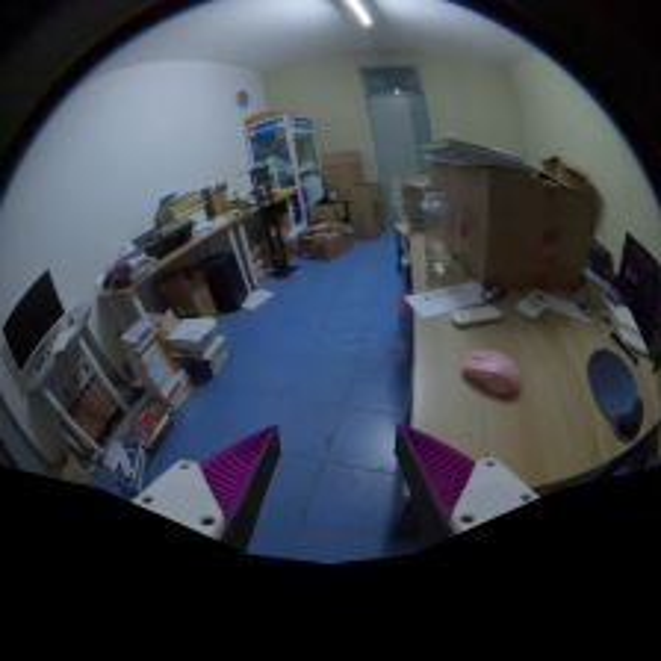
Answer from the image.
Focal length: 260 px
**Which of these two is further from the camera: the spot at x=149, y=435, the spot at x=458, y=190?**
The spot at x=149, y=435

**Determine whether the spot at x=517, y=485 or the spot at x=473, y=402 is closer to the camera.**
The spot at x=517, y=485

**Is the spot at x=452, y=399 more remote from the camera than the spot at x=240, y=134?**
No

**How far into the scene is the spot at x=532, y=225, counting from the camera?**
Approximately 44.2 centimetres

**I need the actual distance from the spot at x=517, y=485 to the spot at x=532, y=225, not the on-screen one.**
Approximately 64.5 centimetres

